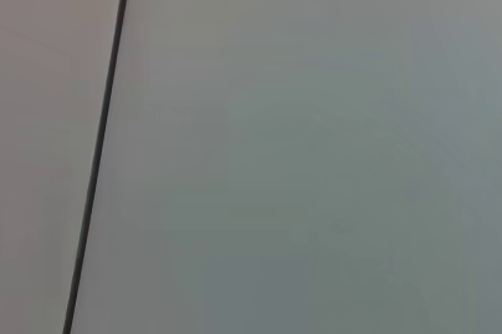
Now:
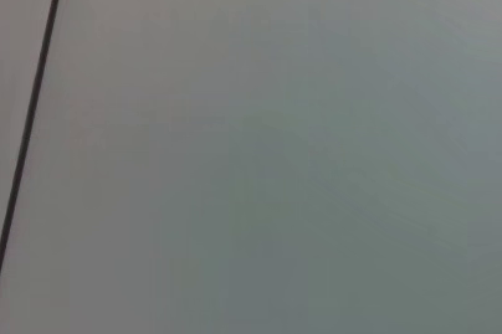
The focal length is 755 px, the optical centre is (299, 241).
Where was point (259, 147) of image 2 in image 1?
[324, 228]
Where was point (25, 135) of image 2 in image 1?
[84, 235]
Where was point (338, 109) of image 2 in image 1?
[406, 183]
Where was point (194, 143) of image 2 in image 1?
[256, 229]
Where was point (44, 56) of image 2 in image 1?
[100, 153]
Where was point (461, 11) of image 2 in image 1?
out of view
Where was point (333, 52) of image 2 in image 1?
[396, 124]
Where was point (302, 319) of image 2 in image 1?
out of view
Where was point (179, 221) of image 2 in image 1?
[245, 312]
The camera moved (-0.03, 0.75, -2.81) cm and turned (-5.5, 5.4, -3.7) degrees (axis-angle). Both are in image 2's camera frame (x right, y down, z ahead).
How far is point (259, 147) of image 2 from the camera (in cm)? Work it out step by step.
Match in image 1: (324, 228)
Lens distortion: small
With the camera's turn undone = (324, 228) rotated by (5.5, -5.4, 3.7) degrees = (256, 154)
Disparity in y = 154 - 147 = 7 px, too small to triangulate
Estimated depth: about 44.9 cm
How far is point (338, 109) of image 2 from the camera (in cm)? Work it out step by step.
Match in image 1: (406, 183)
Lens distortion: small
With the camera's turn undone = (406, 183) rotated by (5.5, -5.4, 3.7) degrees = (341, 115)
Disparity in y = 115 - 109 = 6 px, too small to triangulate
Estimated depth: about 46.5 cm
